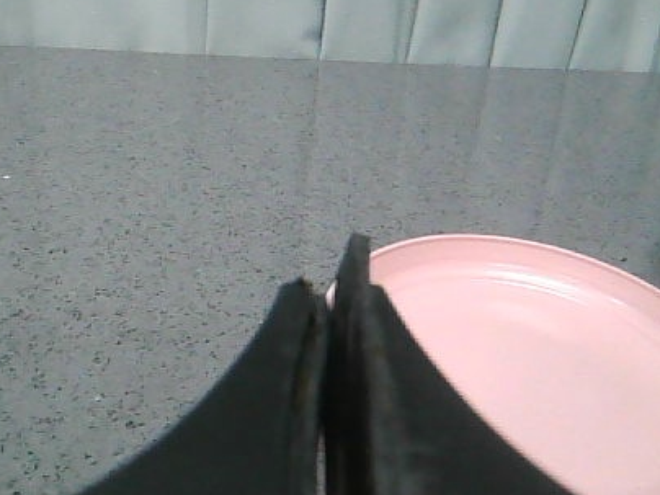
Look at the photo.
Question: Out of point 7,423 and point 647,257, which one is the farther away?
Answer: Point 647,257

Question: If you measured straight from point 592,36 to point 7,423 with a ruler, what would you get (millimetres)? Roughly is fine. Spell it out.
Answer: Seven hundred thirty-one millimetres

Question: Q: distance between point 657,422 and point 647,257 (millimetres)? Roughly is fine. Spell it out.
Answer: One hundred sixty-eight millimetres

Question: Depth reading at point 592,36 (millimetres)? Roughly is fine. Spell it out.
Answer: Eight hundred fifty-six millimetres

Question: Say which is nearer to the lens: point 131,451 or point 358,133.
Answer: Point 131,451

